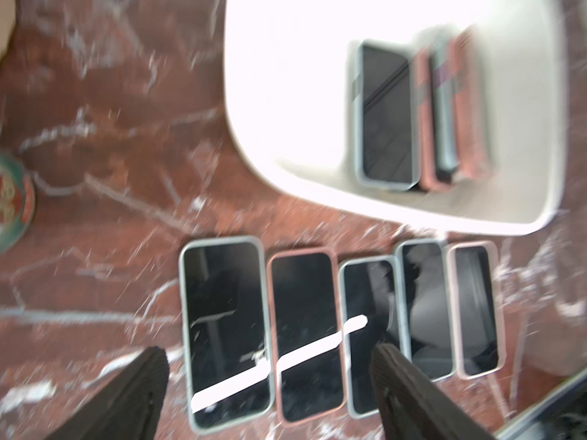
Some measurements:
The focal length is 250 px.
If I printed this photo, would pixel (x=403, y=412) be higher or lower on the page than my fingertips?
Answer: Lower.
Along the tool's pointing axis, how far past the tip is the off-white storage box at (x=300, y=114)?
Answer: 21.7 cm.
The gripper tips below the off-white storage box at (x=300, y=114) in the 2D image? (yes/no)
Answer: Yes.
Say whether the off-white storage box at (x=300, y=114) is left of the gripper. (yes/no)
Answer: No.
